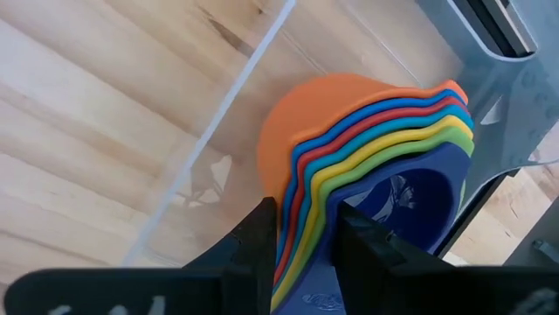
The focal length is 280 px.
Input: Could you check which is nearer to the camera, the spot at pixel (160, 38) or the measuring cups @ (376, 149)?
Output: The measuring cups @ (376, 149)
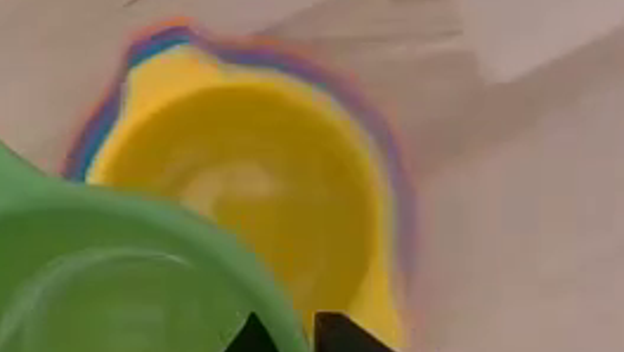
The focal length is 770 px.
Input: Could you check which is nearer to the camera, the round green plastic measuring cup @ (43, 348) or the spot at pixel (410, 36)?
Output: The round green plastic measuring cup @ (43, 348)
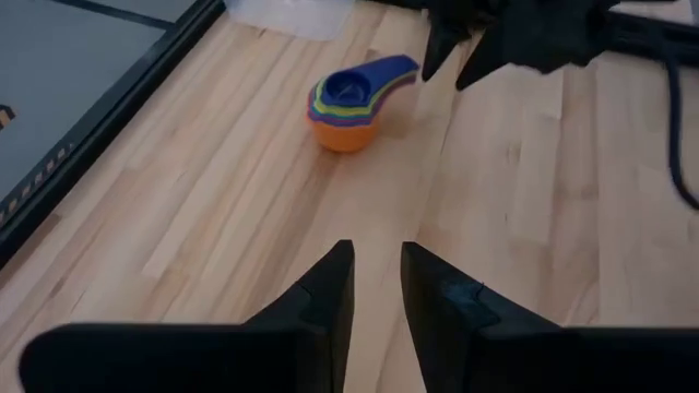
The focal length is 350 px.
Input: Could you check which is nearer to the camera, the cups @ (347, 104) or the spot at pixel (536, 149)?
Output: The cups @ (347, 104)
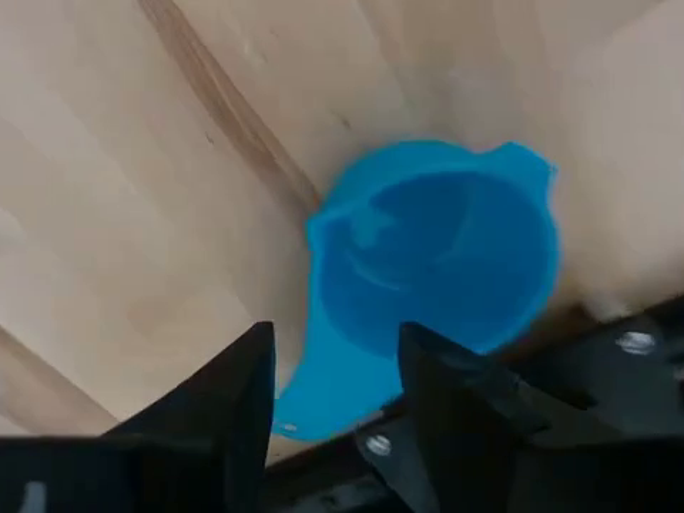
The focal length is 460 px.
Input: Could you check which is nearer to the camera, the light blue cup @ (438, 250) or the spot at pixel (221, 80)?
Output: The spot at pixel (221, 80)
